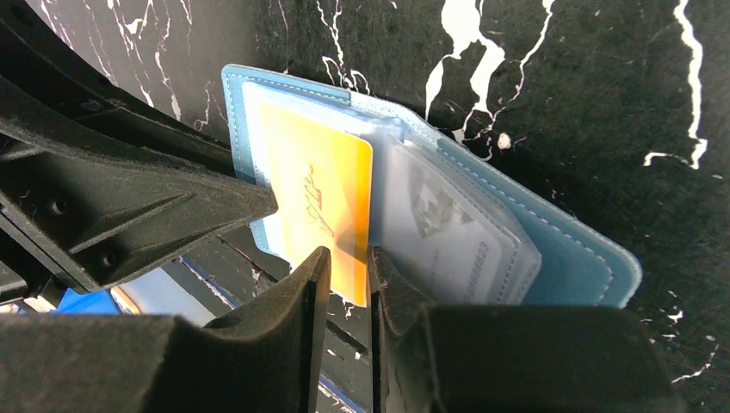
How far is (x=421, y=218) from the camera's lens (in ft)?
0.401

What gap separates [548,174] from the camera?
0.104 m

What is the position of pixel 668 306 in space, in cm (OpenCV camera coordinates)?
(8.3, 2.6, 10.1)

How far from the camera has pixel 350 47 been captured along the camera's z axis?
0.409 feet

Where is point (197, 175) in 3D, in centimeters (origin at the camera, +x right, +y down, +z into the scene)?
(-6.7, -1.4, 14.9)

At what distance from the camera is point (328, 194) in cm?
14.6

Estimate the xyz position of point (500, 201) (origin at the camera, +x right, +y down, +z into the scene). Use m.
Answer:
(0.038, -0.002, 0.104)

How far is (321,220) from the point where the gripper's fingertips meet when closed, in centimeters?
1.9

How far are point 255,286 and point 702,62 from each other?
26.3 cm

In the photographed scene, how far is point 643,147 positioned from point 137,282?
0.607 meters

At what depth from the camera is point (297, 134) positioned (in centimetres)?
14.0

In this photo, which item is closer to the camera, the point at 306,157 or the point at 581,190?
the point at 581,190

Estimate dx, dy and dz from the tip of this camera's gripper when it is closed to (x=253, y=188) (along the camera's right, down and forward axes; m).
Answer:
(-0.041, -0.027, 0.013)

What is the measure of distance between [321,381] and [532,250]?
0.222 m

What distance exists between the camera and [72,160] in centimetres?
13.2

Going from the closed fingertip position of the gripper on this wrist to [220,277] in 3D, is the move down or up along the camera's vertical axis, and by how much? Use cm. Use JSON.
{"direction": "down", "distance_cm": 3.8}

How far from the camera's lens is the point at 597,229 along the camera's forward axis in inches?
4.05

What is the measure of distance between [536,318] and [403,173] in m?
0.090

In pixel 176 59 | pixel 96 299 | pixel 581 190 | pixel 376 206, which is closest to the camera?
pixel 581 190

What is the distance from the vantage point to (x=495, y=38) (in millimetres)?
96

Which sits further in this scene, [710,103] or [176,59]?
[176,59]

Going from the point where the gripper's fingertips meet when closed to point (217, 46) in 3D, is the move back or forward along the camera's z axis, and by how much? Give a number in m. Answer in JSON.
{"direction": "forward", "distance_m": 0.019}

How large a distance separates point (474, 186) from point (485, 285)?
0.031 meters

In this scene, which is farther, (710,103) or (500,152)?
(500,152)

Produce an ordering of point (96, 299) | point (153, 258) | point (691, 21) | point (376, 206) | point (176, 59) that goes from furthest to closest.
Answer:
1. point (96, 299)
2. point (176, 59)
3. point (153, 258)
4. point (376, 206)
5. point (691, 21)

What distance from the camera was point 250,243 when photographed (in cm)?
24.3

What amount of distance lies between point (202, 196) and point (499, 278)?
0.119m
